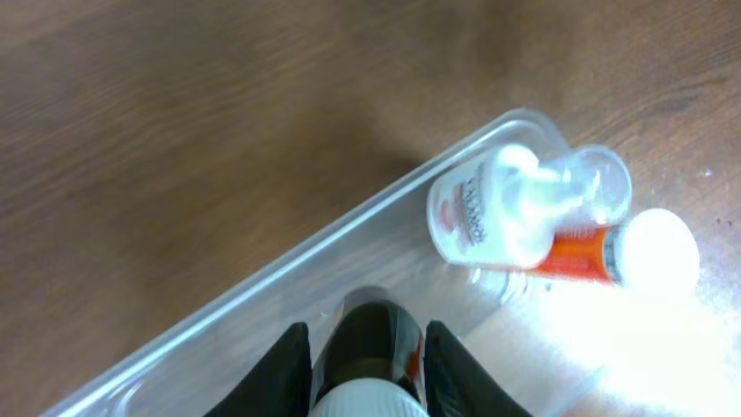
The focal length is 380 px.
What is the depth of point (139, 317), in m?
0.25
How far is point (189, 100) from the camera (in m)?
0.26
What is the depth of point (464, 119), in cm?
29.1
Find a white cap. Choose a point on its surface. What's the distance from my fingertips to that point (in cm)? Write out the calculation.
Where the fingertips would meet: at (367, 342), depth ≈ 9.5 cm
White cap: at (657, 254), depth ≈ 14.6 cm
Ahead = object depth - fingertip depth = 14.6 - 9.5 = 5.1 cm
Right of the fingertips ≈ 11.3 cm
Down from the fingertips ≈ -1.6 cm
Straight-line distance = √(ahead² + right² + down²) = √(5.1² + 11.3² + (-1.6)²) = 12.5 cm
